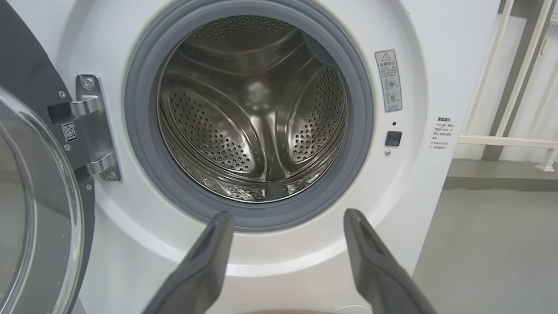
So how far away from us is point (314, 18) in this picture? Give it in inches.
roughly 12.9 inches
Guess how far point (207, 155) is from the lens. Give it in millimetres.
roughly 751 millimetres
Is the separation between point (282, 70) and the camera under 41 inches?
yep
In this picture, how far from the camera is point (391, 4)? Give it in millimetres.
roughly 320 millimetres
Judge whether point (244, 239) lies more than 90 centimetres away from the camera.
nope
